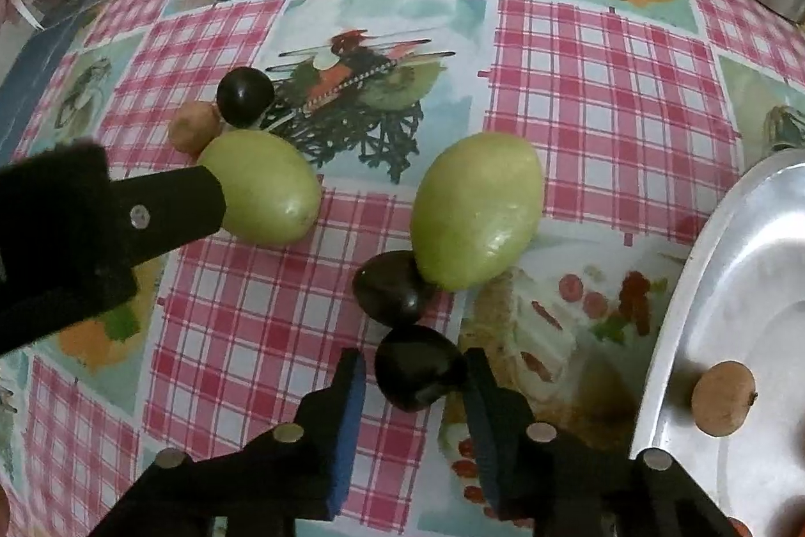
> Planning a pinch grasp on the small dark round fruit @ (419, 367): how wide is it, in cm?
2.7 centimetres
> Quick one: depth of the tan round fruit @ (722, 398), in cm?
9.5 centimetres
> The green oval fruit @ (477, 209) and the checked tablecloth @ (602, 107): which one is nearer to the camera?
The green oval fruit
